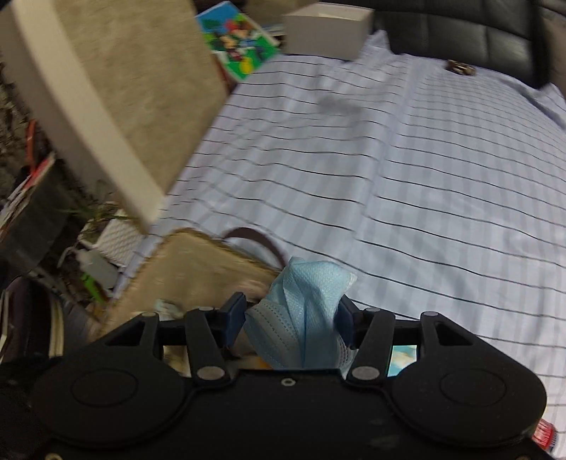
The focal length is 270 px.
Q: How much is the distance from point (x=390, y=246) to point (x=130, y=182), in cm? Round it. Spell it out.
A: forty-seven centimetres
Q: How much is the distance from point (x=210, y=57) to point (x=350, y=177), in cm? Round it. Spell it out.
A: fifty centimetres
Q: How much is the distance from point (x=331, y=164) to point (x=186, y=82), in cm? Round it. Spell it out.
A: forty-one centimetres
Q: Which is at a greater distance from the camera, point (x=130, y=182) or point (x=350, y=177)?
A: point (x=130, y=182)
